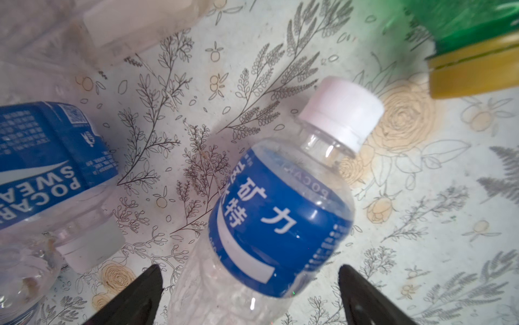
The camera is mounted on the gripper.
- If we want the gripper farther from the Pocari Sweat bottle @ 42,157, do we nudge it right or left?
[a] right [b] left
- a
- To reach the blue-labelled bottle @ 275,225, does the gripper need to move down or up in the image?
[a] up [b] down
- a
- To get the Pocari Sweat bottle @ 42,157 over to the blue-labelled bottle @ 275,225, would it have to go right or left in the image?
[a] right [b] left
- a
